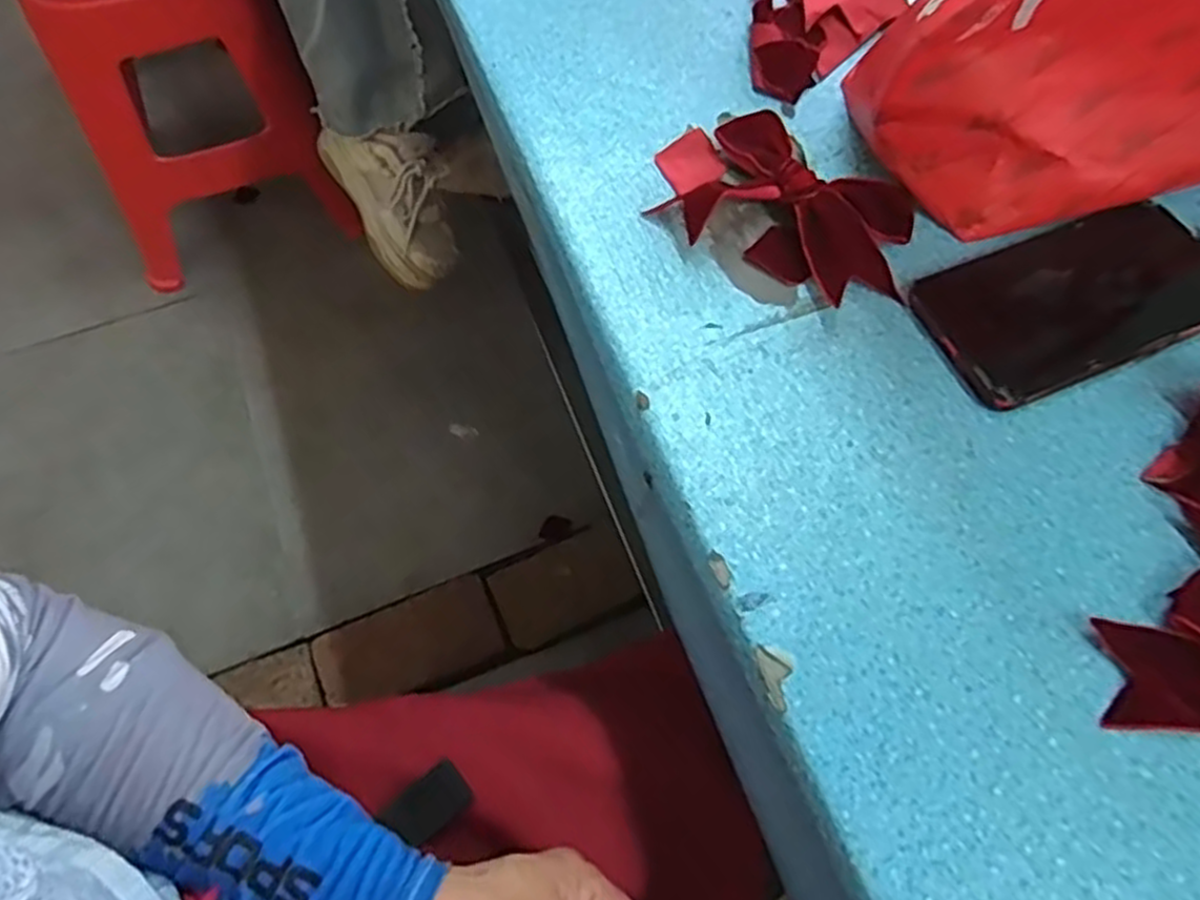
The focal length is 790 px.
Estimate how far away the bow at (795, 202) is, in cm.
41.8
